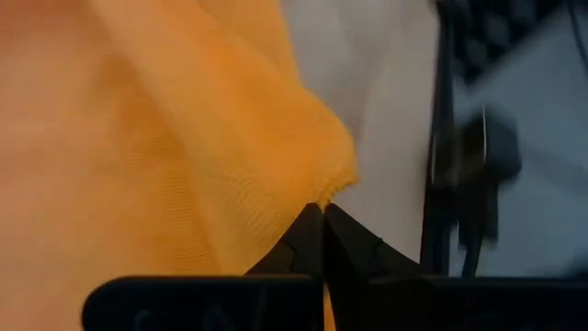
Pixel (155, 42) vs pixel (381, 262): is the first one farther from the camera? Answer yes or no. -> yes
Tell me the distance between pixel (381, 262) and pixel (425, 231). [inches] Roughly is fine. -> 6 inches
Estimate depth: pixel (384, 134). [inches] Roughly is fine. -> 9 inches
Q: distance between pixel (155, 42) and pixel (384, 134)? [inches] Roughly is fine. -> 6 inches
